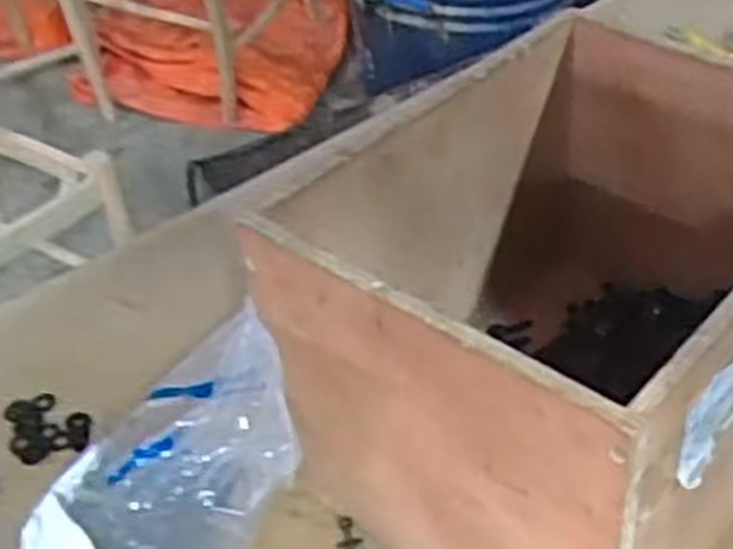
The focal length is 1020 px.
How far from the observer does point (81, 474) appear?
609 millimetres

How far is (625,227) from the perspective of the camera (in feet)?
2.660

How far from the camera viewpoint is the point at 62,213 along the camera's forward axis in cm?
180.8

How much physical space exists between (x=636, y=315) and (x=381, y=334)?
334 mm

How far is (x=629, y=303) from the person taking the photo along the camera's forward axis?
820 millimetres

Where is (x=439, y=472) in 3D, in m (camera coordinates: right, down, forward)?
(0.042, 0.114, 0.579)

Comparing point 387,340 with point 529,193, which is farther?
point 529,193

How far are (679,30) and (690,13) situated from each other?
0.036 m

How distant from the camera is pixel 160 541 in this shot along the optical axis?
558 millimetres

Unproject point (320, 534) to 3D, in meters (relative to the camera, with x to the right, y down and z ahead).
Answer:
(-0.032, 0.179, 0.700)

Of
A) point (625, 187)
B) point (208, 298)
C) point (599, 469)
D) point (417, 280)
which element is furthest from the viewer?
point (208, 298)

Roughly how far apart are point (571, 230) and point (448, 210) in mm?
180

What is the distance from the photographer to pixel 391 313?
0.518m

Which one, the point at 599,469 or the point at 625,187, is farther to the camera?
the point at 625,187

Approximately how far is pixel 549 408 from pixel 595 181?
38.6 cm

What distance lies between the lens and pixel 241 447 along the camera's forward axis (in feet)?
1.799

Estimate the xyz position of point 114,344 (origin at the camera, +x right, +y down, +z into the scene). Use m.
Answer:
(-0.210, 0.061, 0.899)

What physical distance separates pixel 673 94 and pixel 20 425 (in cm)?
54.2

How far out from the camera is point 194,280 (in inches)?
36.44

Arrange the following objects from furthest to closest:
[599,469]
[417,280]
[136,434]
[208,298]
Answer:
[208,298] → [417,280] → [136,434] → [599,469]

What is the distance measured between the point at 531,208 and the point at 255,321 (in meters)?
0.296

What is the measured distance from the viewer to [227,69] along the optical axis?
2.802 meters

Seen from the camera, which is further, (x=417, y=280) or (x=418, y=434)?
(x=417, y=280)
